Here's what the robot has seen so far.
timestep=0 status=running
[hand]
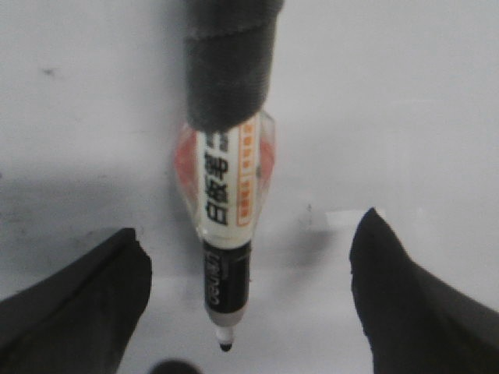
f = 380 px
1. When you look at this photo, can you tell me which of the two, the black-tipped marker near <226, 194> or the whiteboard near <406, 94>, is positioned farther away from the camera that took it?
The whiteboard.
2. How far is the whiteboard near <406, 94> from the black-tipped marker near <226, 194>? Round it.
7 cm.
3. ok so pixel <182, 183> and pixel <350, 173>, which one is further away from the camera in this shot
Pixel <350, 173>.
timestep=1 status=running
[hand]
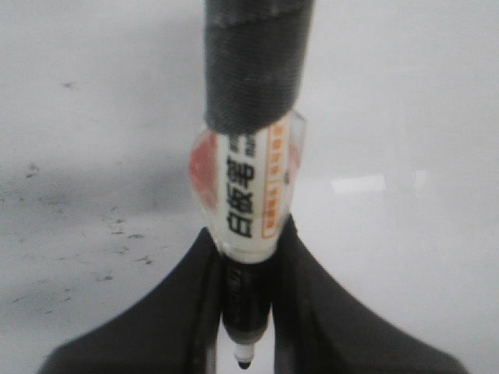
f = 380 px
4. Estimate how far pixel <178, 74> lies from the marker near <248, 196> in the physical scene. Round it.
7 cm.
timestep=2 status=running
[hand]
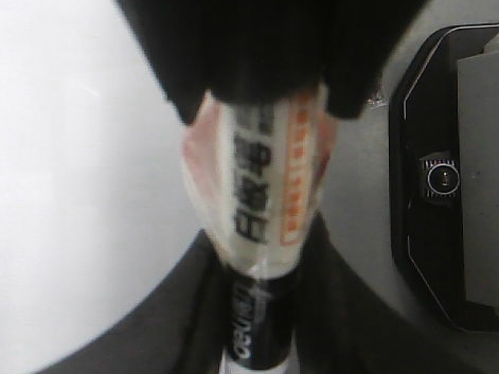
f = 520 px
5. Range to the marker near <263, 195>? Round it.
9 cm.
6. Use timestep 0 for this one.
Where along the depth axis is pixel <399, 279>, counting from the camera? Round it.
9 cm.
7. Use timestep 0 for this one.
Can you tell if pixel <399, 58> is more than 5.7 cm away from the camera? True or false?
True.
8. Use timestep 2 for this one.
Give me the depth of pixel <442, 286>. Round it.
88 cm.
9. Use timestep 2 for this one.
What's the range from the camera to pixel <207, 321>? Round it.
9 cm.
